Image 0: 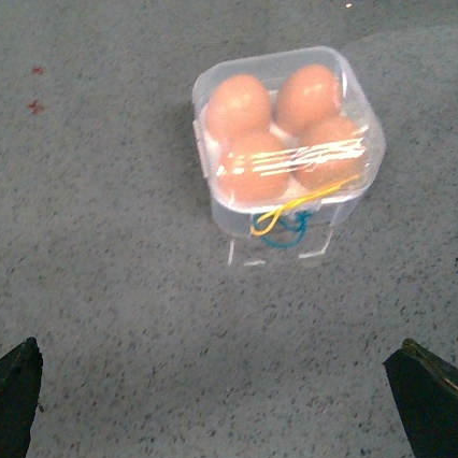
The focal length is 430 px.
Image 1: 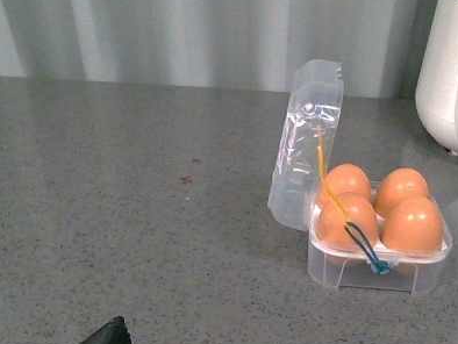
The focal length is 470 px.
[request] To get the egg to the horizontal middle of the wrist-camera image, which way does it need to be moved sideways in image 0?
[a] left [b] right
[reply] a
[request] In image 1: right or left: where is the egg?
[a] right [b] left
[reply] a
